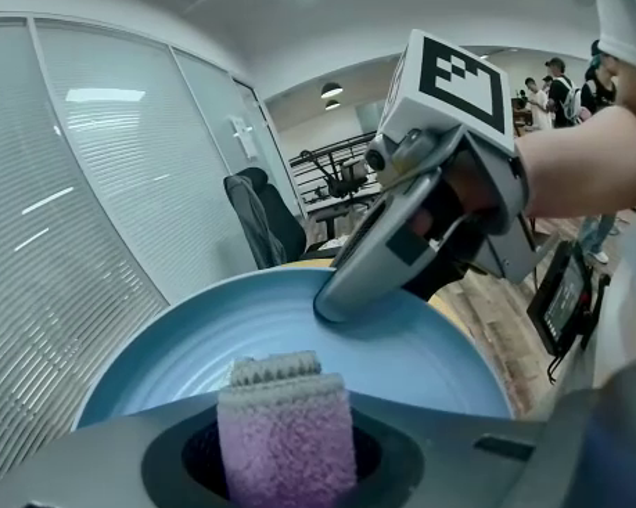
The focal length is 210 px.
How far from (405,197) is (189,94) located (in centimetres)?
187.5

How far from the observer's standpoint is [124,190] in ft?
2.11

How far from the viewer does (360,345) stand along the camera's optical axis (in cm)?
13.6

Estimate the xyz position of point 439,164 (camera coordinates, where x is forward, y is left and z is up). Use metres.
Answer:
(0.108, -0.067, 0.050)

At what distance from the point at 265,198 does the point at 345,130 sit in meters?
4.44

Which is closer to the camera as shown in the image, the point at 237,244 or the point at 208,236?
the point at 208,236

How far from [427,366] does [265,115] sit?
148.26 inches

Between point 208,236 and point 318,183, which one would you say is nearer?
point 208,236

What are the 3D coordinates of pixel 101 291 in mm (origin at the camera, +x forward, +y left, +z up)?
(487, 752, -112)

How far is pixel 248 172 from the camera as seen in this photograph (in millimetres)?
1232

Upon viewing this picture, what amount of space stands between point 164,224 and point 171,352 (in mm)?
1002

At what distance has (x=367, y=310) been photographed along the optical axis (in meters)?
0.14

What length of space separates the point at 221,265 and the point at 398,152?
1.26 meters

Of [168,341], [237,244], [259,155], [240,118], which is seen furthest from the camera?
[259,155]

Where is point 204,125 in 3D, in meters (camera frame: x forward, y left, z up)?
(1.339, 0.811, 1.021)

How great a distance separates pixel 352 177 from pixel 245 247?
2012 millimetres

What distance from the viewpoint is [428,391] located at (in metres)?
0.12

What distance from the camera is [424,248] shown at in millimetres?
112

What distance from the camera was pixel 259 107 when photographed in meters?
2.89

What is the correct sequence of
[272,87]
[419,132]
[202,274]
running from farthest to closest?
[272,87]
[202,274]
[419,132]

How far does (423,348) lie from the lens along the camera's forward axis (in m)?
0.14

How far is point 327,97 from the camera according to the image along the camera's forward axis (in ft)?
14.15

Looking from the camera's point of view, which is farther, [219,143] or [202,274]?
[219,143]
